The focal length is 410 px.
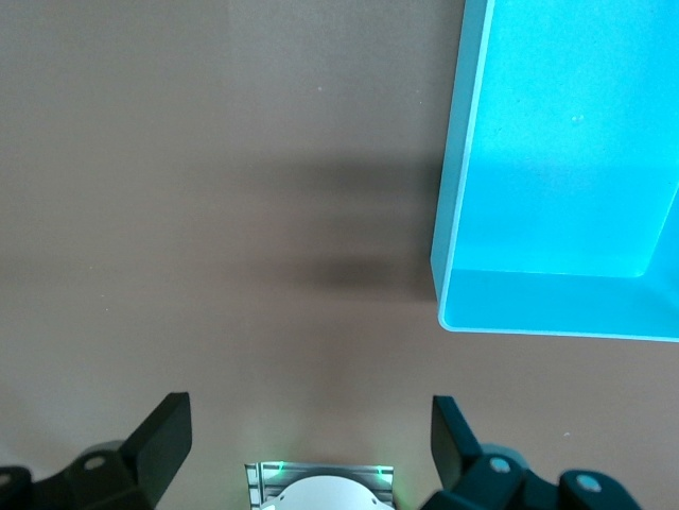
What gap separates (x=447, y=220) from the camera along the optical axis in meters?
0.327

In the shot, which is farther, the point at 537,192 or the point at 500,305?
the point at 537,192

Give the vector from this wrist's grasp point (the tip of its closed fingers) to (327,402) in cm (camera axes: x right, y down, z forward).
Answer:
(-0.7, 11.6, 33.3)

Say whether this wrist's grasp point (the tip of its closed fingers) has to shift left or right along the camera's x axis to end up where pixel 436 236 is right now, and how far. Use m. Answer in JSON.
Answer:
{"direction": "right", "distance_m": 0.100}

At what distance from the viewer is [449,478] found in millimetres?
123

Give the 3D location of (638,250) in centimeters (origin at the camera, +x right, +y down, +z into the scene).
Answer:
(29.4, -0.6, 40.4)

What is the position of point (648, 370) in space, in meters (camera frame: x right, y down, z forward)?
(0.351, 0.130, 0.465)

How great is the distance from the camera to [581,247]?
0.405m

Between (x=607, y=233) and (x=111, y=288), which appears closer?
(x=607, y=233)

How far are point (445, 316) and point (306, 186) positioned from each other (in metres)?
0.174

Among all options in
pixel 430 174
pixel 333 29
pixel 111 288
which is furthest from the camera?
pixel 111 288

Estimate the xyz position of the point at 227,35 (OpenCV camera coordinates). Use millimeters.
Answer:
(-96, -185, 341)

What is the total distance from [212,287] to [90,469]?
0.343 meters

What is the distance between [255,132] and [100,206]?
176 millimetres

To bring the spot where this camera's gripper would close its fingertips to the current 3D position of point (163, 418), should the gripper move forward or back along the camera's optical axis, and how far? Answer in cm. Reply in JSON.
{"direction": "back", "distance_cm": 3.5}

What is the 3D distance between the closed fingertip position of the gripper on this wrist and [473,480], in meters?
0.078

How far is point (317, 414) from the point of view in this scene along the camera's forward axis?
0.505 metres

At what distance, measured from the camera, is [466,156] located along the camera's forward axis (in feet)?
0.915

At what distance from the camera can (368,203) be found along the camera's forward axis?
0.395m

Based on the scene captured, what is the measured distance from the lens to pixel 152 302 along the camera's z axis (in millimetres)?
447

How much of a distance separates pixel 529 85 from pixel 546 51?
0.028 m

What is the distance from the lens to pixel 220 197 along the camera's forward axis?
39.7 cm

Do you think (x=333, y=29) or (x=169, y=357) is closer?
(x=333, y=29)

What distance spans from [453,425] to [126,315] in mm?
429

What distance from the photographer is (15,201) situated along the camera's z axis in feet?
1.326

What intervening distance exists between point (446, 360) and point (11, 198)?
484 mm

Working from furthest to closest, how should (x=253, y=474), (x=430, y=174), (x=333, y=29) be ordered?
1. (x=253, y=474)
2. (x=430, y=174)
3. (x=333, y=29)
